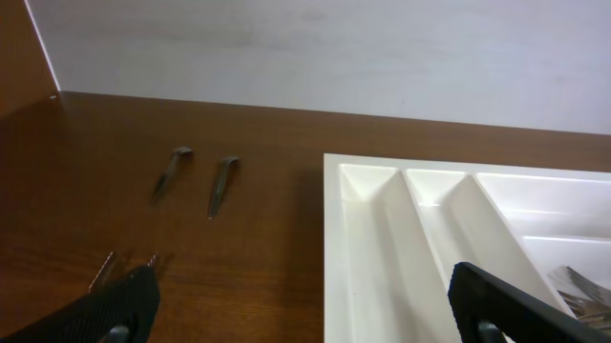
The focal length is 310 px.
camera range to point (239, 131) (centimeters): 52.9
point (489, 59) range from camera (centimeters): 54.6
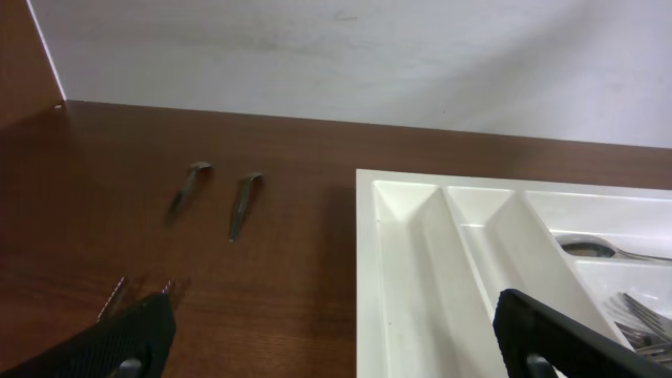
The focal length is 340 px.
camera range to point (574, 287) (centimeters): 25.8
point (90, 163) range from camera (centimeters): 45.7
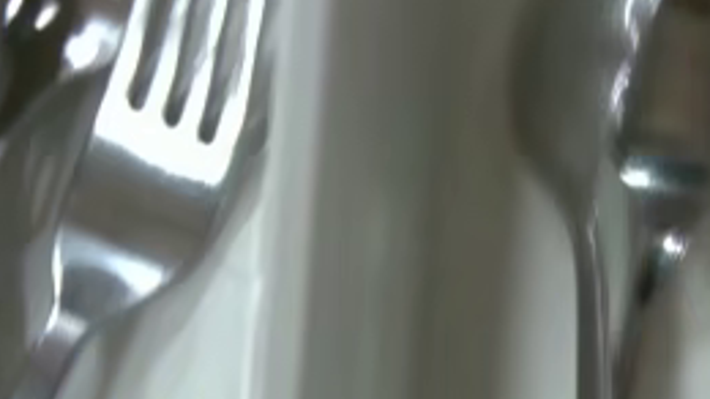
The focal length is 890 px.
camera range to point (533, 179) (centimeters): 16.4
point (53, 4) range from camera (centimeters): 17.3
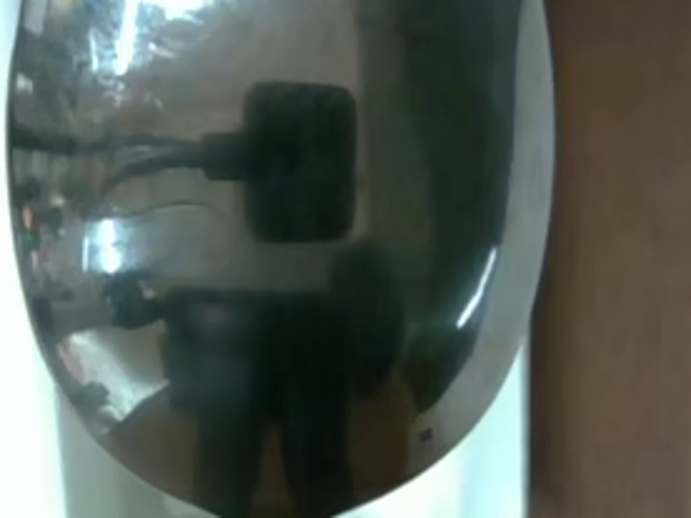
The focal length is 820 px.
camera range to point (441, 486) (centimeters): 22.0
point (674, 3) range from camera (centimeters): 27.0
